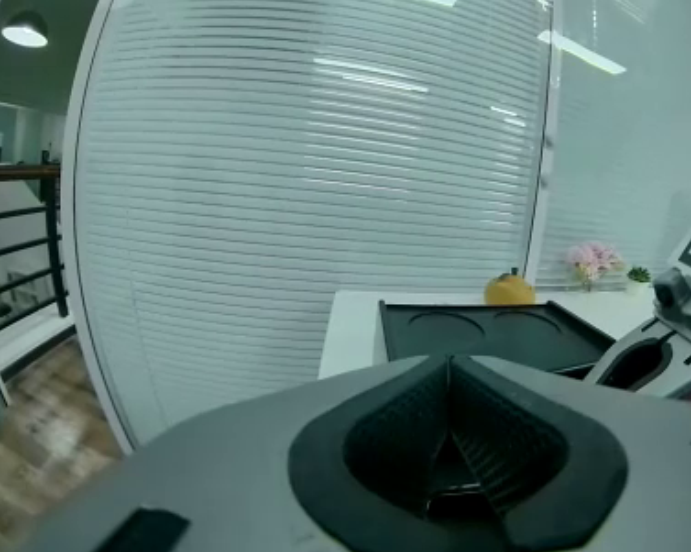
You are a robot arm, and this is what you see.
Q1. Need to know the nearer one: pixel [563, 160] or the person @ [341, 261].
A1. I don't see any person in this image.

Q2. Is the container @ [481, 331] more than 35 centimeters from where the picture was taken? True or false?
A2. False

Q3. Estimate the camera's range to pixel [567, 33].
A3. Roughly 36.3 centimeters

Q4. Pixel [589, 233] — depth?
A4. Roughly 51.5 centimeters

